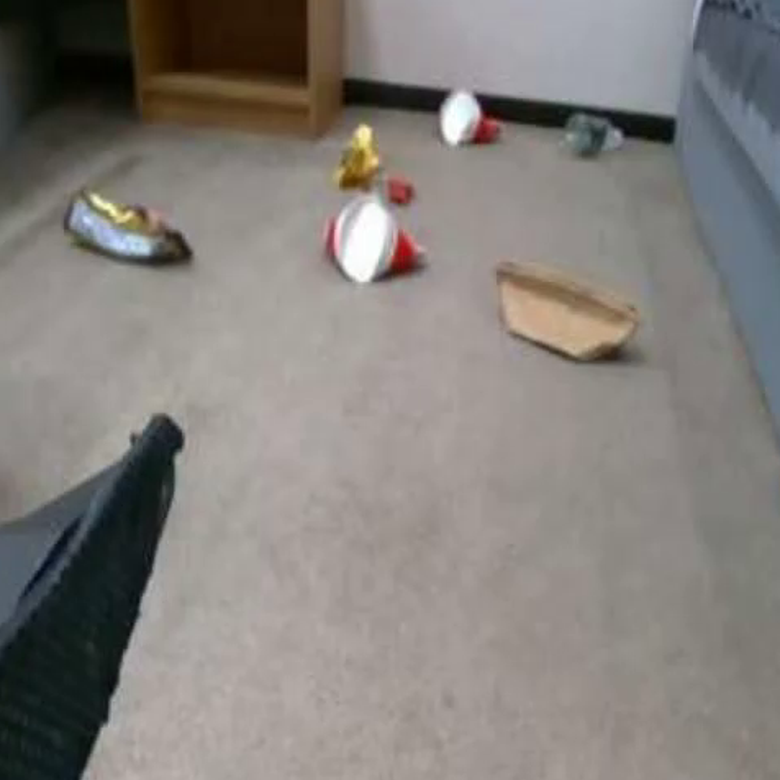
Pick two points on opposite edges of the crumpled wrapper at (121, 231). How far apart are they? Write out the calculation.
Real size ≈ 19.5 cm
Opposite edges: (64, 212), (190, 254)
Size in pixels = √((190 − 64)² + (254 − 212)²) = 133 px
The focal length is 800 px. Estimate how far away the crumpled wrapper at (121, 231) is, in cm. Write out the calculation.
Depth = focal length × real size ÷ size in pixels = 800 × 19.5 ÷ 133 = 117.3 cm
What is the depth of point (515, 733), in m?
0.56
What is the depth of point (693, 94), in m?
1.62
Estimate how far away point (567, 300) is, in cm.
105.0
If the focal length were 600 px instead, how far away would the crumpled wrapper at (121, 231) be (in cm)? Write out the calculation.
Depth = focal length × real size ÷ size in pixels = 600 × 19.5 ÷ 133 = 88.0 cm
